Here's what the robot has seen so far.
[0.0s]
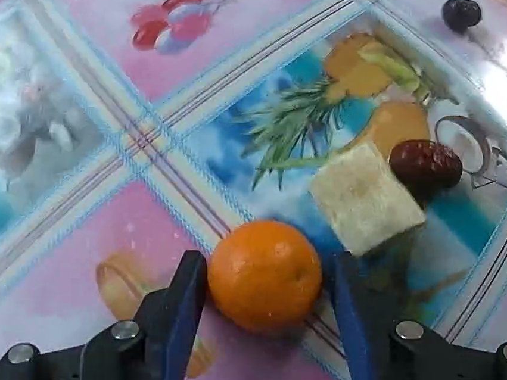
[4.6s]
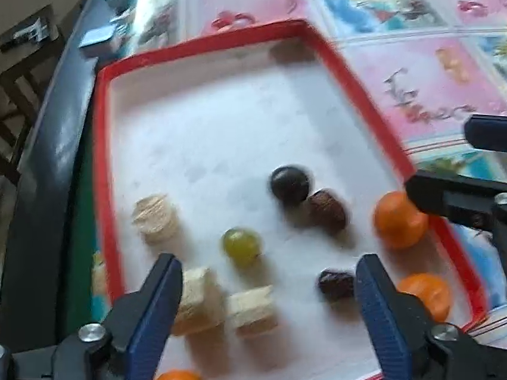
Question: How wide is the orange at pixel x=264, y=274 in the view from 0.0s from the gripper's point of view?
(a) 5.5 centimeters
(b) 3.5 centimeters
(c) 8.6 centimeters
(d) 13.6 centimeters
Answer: b

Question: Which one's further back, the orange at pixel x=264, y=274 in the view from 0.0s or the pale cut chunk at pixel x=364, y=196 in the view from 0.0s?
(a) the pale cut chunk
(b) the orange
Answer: a

